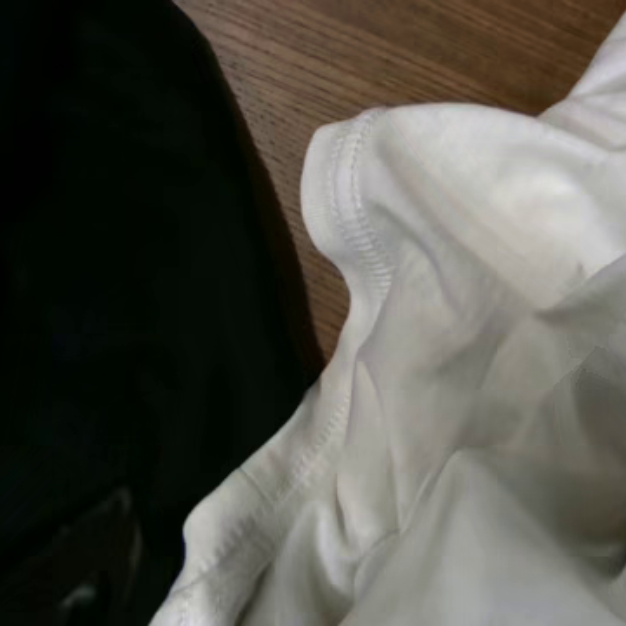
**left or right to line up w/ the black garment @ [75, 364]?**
left

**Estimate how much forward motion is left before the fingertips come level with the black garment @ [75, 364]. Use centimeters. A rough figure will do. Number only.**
7

